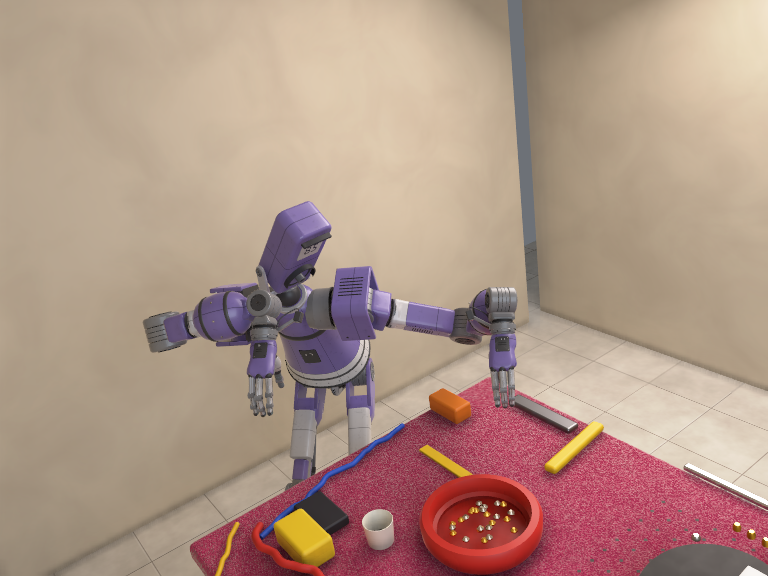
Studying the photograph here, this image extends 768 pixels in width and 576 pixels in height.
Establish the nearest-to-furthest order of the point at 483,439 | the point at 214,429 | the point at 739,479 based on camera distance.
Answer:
the point at 483,439, the point at 739,479, the point at 214,429

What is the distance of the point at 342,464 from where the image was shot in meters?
1.898

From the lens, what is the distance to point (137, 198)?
8.640ft

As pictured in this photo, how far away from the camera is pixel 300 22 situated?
284.3 centimetres

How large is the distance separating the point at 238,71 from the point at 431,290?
1.455 meters

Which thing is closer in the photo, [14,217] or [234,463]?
[14,217]

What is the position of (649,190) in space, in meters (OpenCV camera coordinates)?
(1.242, -0.456, 3.352)

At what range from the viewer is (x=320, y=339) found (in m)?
2.125

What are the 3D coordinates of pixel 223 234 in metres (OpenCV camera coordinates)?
(-0.643, -0.214, 2.872)

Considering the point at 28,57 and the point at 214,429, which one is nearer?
the point at 28,57

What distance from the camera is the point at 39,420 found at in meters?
2.622

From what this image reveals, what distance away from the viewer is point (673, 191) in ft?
10.665

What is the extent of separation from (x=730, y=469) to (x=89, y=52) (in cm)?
281.0

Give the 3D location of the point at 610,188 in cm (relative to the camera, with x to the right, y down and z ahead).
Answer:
(111.6, -49.0, 352.9)

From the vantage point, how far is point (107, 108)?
98.23 inches

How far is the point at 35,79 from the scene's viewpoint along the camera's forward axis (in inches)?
92.20

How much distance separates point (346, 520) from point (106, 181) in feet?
5.122

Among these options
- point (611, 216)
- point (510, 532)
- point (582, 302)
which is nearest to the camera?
point (510, 532)

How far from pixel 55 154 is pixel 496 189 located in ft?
6.991

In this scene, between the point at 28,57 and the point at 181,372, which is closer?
the point at 28,57

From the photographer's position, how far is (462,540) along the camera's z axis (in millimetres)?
1544

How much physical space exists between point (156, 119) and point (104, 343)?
85.6cm

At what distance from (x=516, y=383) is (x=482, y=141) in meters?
1.218
